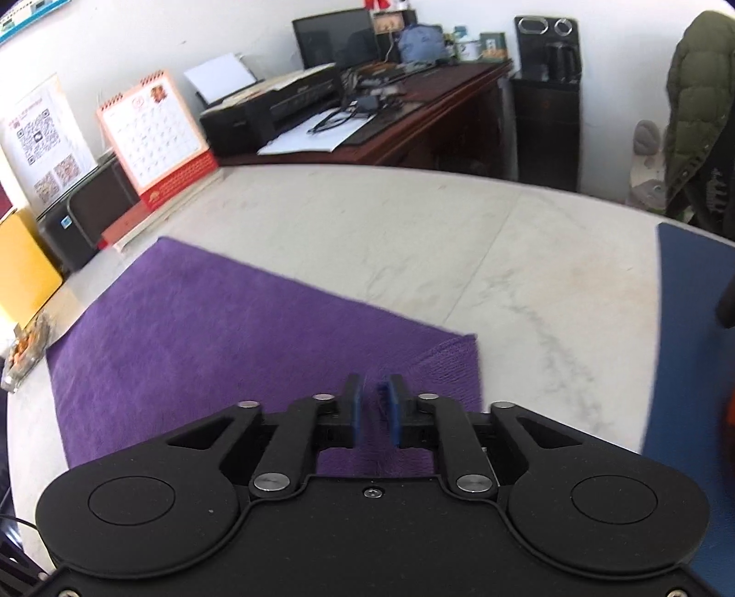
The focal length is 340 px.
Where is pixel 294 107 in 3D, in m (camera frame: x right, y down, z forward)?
(-0.212, -0.527, 0.804)

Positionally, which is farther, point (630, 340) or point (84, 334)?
point (84, 334)

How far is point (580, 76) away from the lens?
1036 mm

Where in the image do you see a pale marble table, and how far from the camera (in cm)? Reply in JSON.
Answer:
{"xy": [412, 239], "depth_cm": 32.3}

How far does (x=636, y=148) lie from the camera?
1.141m

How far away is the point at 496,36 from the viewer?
1.130 metres

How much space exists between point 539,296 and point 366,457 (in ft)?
0.562

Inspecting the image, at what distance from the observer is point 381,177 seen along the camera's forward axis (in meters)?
0.435

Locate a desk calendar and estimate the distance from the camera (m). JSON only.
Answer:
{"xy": [156, 138], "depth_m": 0.507}

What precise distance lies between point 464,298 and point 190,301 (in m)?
0.288

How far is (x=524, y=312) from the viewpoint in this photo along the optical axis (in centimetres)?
23.0

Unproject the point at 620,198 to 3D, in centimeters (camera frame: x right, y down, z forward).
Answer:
(127.5, -53.9, 136.7)

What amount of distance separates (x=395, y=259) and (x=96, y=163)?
818 millimetres

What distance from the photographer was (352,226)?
1.199 ft

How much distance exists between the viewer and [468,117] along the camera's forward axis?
1.213 m

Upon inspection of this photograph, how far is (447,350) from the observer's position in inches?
8.69

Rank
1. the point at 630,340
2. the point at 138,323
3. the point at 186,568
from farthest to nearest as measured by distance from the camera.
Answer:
the point at 138,323 → the point at 630,340 → the point at 186,568

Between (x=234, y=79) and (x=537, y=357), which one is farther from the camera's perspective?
(x=234, y=79)

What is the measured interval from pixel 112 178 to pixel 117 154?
154 millimetres
